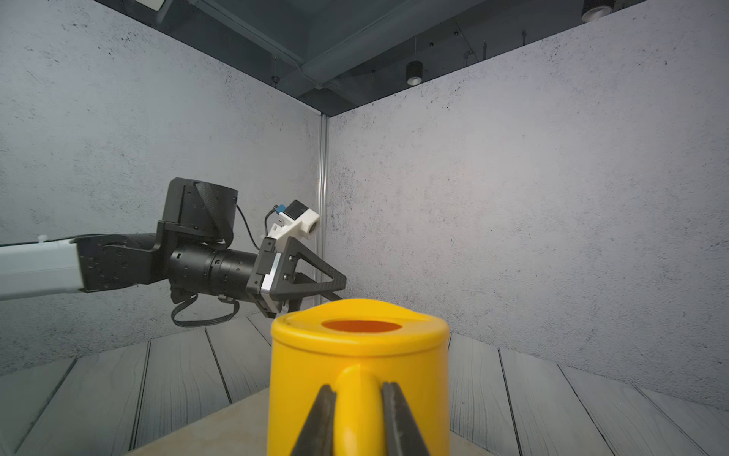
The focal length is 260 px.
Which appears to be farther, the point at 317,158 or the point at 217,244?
the point at 317,158

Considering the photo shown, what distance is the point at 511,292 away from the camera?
64.1 cm

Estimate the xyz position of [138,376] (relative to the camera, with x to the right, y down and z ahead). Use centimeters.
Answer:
(-49.0, 27.5, 56.4)

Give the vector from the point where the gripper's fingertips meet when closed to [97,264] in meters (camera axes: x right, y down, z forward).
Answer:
(-0.288, -0.029, 0.185)

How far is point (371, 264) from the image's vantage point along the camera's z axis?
93.3 centimetres

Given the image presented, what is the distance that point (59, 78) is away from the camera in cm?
50.8

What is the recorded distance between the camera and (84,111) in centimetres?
53.8

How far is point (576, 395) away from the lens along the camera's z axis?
0.499 m

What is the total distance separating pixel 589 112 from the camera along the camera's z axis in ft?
1.740

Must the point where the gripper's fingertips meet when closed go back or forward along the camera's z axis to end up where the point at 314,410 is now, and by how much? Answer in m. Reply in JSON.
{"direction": "back", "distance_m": 0.018}

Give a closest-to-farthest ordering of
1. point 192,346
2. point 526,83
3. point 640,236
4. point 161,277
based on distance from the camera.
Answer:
1. point 161,277
2. point 640,236
3. point 526,83
4. point 192,346

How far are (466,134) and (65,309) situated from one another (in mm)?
1019

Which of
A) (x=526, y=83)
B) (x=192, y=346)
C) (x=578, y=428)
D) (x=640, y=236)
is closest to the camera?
(x=578, y=428)

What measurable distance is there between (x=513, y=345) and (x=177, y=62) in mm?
1081

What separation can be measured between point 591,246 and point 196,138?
0.982 meters

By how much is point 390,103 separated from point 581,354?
0.822 meters

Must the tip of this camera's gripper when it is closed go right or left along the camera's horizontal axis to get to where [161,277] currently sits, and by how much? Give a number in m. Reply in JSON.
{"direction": "left", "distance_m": 0.230}

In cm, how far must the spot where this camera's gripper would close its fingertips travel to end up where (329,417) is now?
2.3

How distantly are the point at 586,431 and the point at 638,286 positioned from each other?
0.892 feet

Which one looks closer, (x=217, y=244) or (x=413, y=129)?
(x=217, y=244)

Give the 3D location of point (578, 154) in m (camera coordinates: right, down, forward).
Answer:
(0.467, -0.176, 0.543)

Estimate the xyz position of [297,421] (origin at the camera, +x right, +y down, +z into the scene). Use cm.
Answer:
(-2.3, 6.2, 9.5)

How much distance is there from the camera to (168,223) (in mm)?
285

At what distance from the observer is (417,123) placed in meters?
0.799

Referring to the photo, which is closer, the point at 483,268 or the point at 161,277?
the point at 161,277

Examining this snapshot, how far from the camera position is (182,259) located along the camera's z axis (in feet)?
0.952

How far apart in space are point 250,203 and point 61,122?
0.412 meters
